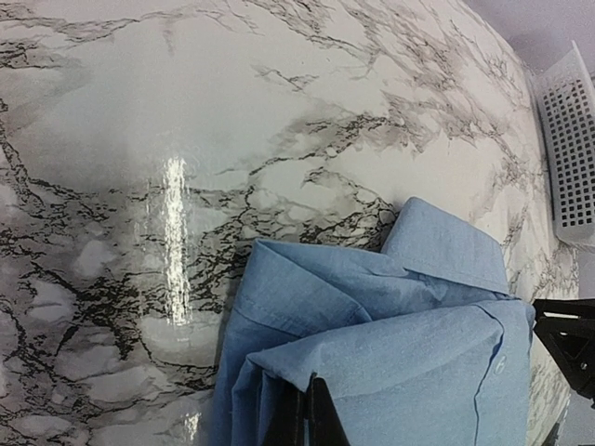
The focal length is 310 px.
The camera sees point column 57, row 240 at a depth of 0.089 m.
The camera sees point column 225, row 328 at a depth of 0.120 m.
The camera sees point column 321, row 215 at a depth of 0.149 m.
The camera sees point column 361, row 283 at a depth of 0.136 m.
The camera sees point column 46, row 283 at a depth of 0.086 m.
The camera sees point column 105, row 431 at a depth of 0.089 m.
